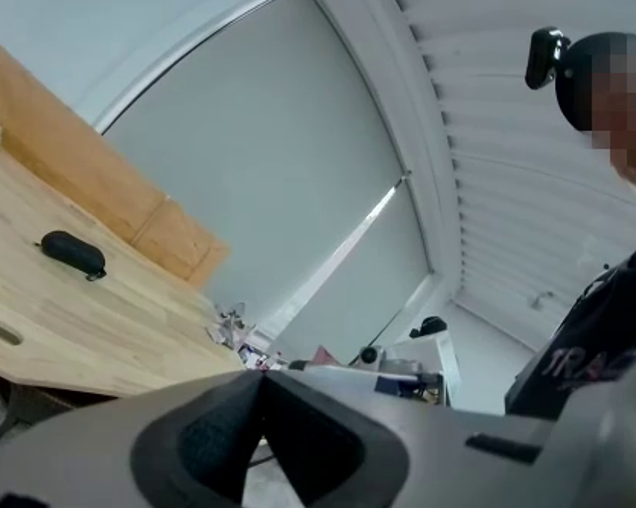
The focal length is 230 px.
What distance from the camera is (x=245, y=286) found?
4.728 ft

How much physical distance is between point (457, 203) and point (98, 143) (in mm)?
3145

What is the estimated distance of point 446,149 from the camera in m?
2.023

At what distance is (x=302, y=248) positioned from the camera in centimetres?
164.5

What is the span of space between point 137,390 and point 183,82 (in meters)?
1.245

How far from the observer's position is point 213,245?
1022 mm

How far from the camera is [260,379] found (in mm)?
93

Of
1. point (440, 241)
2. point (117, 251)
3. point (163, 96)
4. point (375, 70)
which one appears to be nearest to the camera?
point (117, 251)

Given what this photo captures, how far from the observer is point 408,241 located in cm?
261.7

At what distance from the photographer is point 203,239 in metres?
0.974

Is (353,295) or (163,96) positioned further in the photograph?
(353,295)

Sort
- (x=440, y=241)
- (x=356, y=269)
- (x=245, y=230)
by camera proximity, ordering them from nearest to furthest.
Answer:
(x=245, y=230) < (x=356, y=269) < (x=440, y=241)

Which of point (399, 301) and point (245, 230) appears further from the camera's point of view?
point (399, 301)

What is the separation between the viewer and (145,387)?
296 mm

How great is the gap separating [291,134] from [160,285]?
1.115m

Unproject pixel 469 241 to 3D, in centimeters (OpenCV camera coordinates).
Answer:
(201.1, -17.3, 291.0)

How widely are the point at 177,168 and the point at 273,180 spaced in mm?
558

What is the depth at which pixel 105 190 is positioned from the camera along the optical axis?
2.011 ft

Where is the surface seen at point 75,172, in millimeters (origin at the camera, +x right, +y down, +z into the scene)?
(-855, -317, 510)

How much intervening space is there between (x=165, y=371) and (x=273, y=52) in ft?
5.125

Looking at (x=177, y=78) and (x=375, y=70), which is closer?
(x=177, y=78)

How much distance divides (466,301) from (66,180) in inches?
186.13

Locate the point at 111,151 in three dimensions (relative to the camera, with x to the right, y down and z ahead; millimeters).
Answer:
(-743, -404, 590)
